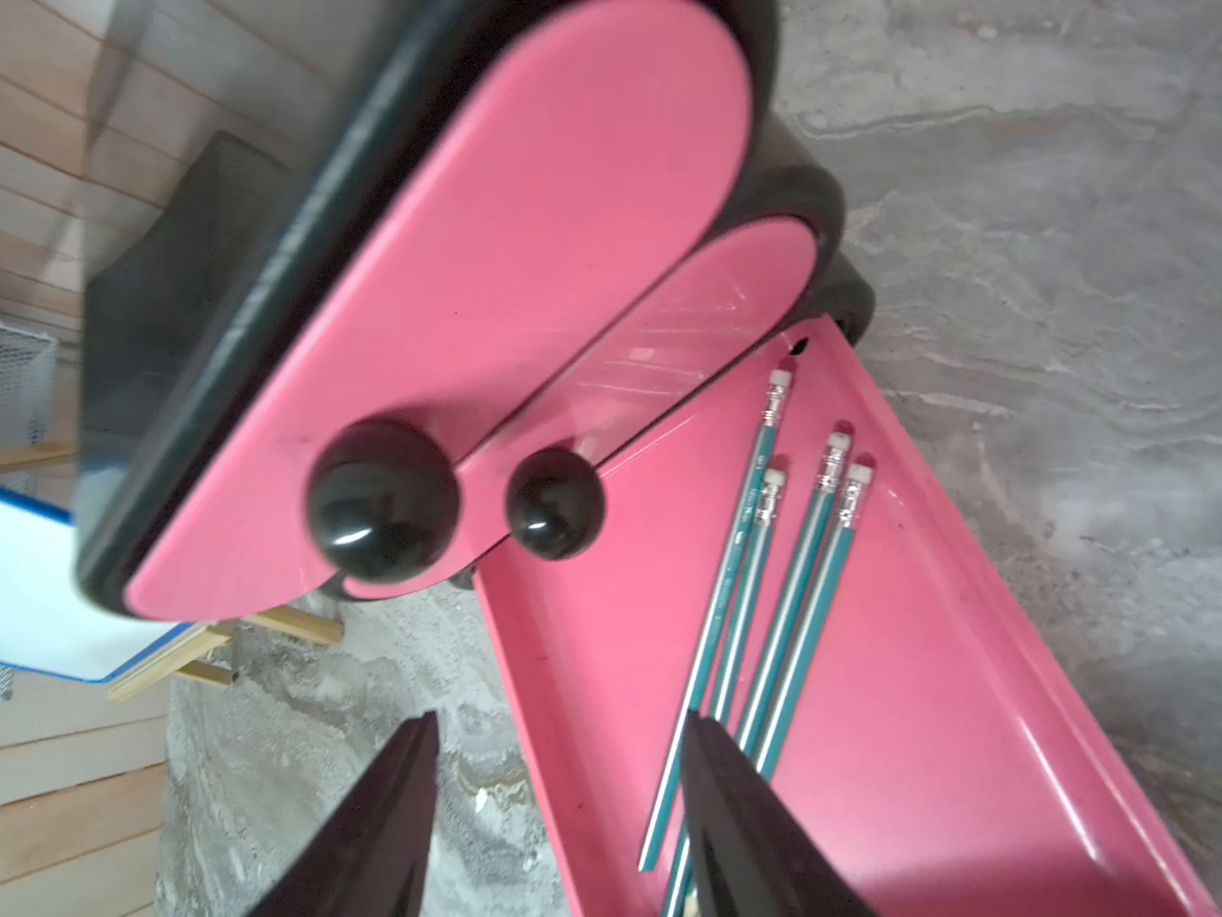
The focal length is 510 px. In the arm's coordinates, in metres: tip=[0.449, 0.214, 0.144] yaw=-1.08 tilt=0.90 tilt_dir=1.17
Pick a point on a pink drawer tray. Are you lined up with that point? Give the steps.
Pink drawer tray: pixel (956, 785)
Spot straight below the gripper: (770, 654)
Offset right in the image: about 0.051 m
Offset up in the image: about -0.030 m
Image right, in the arm's axes = (cos(yaw), sin(yaw)) = (cos(-1.08), sin(-1.08)) = (0.471, -0.882)
Image up, in the arm's axes = (-sin(yaw), cos(yaw)) = (0.882, 0.471)
Move = offset right * image right + offset up * image up = 0.051 * (0.471, -0.882) + (-0.030) * (0.882, 0.471) = (-0.002, -0.059) m
Goal = tip + move = (0.449, 0.214) + (-0.002, -0.059) = (0.447, 0.155) m
Length of the move = sqrt((-0.002)^2 + (-0.059)^2) = 0.059 m
Lined up (within 0.02 m)? 0.059 >= 0.02, so no
